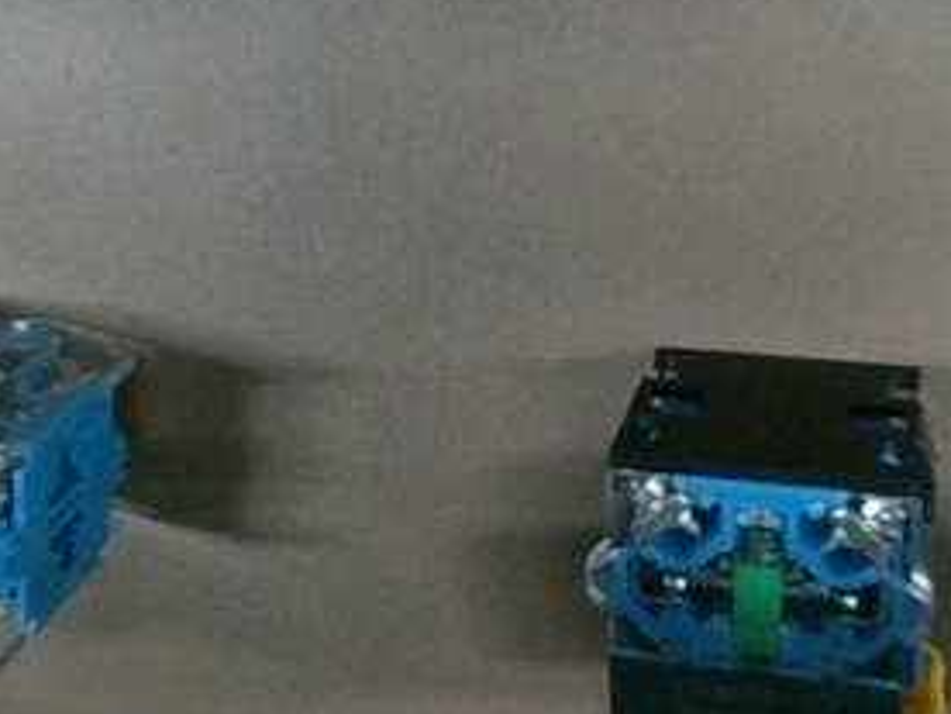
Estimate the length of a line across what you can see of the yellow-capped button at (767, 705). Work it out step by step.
Actual size ≈ 3.9 cm
Edge pixels: (611, 713), (945, 698)
Size in the image = √((945 - 611)² + (713 - 698)²) = 334 px
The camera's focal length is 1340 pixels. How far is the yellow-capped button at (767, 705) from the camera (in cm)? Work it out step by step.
Depth = focal length · actual size / size in the image = 1340 · 3.9 / 334 = 15.6 cm
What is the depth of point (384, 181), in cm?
16.2
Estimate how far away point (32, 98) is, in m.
0.167
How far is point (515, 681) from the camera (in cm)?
18.9
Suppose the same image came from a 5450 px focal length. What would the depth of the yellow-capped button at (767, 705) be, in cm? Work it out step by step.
Depth = focal length · actual size / size in the image = 5450 · 3.9 / 334 = 63.6 cm
